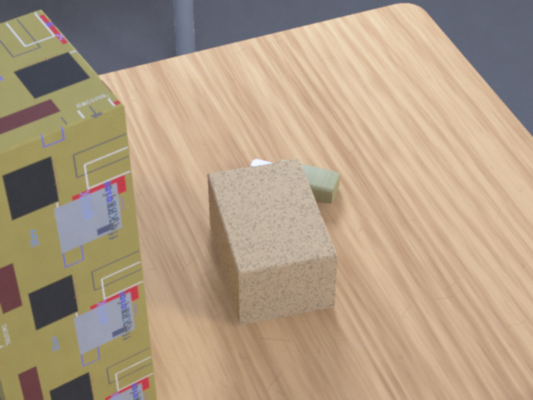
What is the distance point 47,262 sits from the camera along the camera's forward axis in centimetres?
45.2

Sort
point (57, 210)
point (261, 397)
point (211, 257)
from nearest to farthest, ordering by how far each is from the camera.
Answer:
point (57, 210), point (261, 397), point (211, 257)

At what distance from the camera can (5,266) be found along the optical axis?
440mm

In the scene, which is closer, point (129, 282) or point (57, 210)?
point (57, 210)

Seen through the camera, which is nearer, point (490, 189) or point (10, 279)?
point (10, 279)

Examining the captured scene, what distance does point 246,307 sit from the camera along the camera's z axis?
0.59m

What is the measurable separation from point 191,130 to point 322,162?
0.08m

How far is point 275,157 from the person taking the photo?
27.20 inches

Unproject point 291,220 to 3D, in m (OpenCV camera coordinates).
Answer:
(0.013, 0.010, 0.596)

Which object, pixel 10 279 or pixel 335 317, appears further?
pixel 335 317

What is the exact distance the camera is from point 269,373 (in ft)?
1.89

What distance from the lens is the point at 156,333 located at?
59.5cm

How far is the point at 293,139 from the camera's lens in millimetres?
703

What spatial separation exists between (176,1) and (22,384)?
3.943ft

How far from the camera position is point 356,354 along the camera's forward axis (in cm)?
58.6

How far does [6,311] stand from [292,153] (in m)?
0.28

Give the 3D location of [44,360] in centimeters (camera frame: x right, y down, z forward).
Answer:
(-9.3, 6.7, 48.7)

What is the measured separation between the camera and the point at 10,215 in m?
0.43

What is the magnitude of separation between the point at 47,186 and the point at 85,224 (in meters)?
0.03

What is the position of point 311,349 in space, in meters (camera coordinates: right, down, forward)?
(0.023, 0.076, 0.588)

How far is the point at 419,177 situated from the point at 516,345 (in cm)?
13.0

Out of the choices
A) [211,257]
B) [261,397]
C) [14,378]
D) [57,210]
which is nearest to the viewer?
[57,210]

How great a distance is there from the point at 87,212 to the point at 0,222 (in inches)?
1.42
